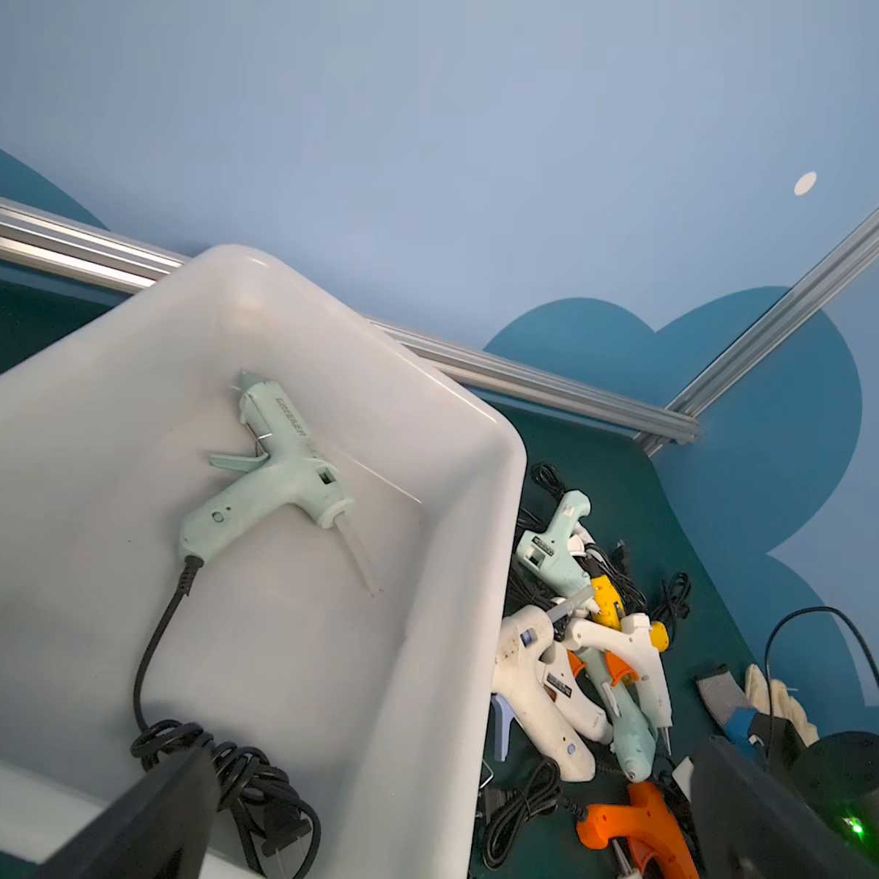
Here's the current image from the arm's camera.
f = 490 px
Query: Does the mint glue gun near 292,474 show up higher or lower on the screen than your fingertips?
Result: higher
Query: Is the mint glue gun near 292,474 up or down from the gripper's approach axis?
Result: down
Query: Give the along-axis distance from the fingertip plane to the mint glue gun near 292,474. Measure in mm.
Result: 290
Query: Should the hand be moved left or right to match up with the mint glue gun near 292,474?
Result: left
